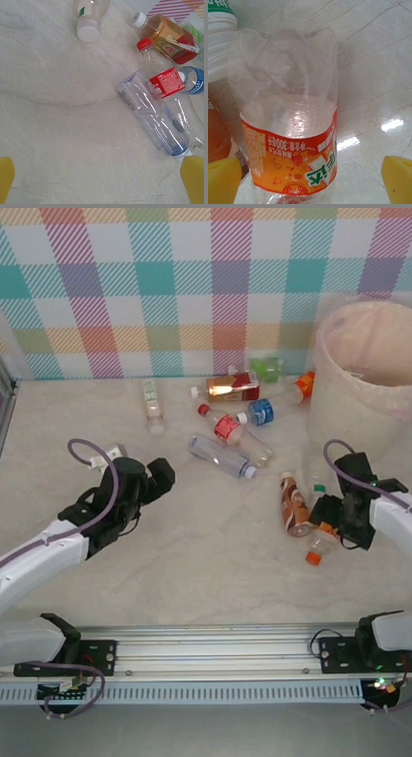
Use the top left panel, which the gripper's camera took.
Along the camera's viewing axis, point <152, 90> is 28.7 centimetres out.
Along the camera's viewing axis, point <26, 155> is 19.8 centimetres out.
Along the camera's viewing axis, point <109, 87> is 30.6 centimetres out.
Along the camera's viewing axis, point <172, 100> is 32.3 centimetres out.
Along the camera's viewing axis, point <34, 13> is 27.0 centimetres out.
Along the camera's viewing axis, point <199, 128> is 32.3 centimetres out.
